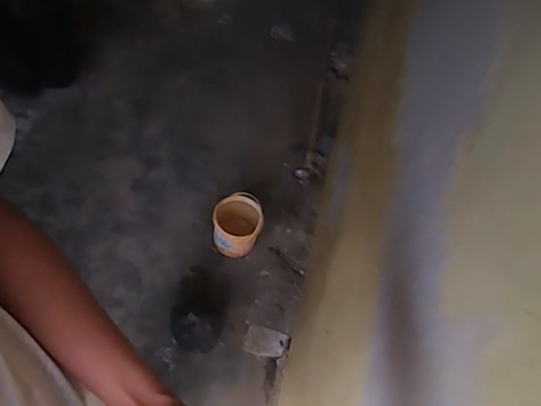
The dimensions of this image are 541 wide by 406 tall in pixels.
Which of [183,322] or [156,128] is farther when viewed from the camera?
[156,128]

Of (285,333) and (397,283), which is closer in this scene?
(397,283)

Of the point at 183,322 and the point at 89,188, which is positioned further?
the point at 89,188

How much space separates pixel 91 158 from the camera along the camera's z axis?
1.57 meters

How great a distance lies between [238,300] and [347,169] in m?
0.59

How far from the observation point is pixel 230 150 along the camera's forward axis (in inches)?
69.45

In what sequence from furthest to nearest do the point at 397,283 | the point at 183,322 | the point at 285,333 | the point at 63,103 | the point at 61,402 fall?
the point at 63,103 > the point at 285,333 > the point at 183,322 > the point at 397,283 > the point at 61,402

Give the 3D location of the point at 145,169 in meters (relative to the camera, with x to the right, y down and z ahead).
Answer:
(-0.420, -0.113, 1.602)

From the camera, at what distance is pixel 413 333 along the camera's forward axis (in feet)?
1.90

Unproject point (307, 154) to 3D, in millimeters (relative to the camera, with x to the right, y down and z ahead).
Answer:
(132, -176, 1792)

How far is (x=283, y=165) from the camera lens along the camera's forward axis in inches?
69.67

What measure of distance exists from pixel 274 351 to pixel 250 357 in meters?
0.07

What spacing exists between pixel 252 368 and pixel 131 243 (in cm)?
54.6

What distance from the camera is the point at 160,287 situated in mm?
1489

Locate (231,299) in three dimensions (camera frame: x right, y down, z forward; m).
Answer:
(-0.125, 0.303, 1.507)

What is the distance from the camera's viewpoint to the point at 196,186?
1.69m

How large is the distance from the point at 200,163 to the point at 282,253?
43.5cm

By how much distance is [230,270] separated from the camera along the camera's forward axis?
1.55 m

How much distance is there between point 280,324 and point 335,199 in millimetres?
464

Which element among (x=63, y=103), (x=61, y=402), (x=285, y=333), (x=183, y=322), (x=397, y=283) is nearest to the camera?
(x=61, y=402)

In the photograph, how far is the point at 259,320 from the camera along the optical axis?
149.1 centimetres

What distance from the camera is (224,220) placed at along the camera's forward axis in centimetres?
148.1

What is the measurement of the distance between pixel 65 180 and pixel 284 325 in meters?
0.84
